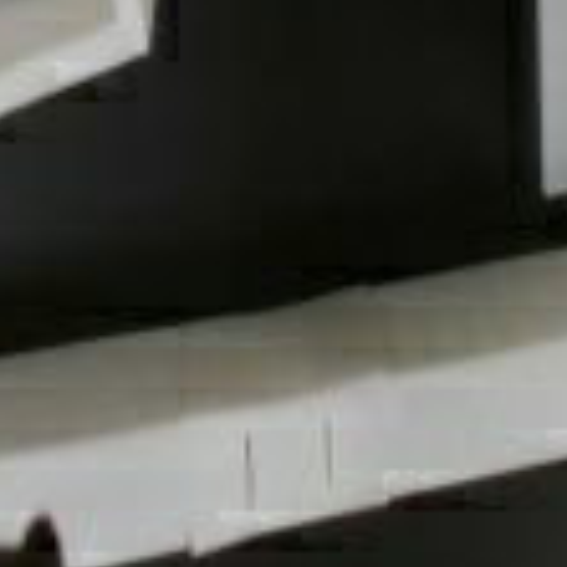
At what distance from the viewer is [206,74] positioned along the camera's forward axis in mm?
210

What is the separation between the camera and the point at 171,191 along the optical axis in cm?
21.6

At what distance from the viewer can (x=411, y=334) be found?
213mm

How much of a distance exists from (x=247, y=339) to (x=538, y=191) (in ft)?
0.283

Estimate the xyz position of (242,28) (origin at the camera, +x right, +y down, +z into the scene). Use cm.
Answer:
(-1.1, -3.7, 20.7)

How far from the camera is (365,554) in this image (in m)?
0.249

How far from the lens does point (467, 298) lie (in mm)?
221

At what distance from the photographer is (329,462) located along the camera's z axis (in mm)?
206

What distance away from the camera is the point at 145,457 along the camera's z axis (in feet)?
0.661

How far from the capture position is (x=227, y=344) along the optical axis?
219 millimetres

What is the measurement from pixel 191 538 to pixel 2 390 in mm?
53

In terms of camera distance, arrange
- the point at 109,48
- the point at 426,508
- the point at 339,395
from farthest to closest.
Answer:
the point at 426,508 > the point at 339,395 > the point at 109,48

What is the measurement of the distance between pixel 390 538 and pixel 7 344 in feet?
0.375

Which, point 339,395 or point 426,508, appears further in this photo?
point 426,508

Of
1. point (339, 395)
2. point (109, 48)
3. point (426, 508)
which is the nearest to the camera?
point (109, 48)

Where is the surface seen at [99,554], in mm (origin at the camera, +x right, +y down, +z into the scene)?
(-45, 37, 206)

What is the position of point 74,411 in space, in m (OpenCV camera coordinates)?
(-0.052, 0.017, 0.207)

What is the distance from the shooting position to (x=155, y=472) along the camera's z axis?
202 mm

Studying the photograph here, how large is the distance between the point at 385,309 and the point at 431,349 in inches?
0.71

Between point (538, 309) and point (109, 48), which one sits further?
point (538, 309)

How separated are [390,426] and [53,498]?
8.2 cm

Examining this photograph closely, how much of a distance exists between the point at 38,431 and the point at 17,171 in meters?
0.038

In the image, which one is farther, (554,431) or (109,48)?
(554,431)
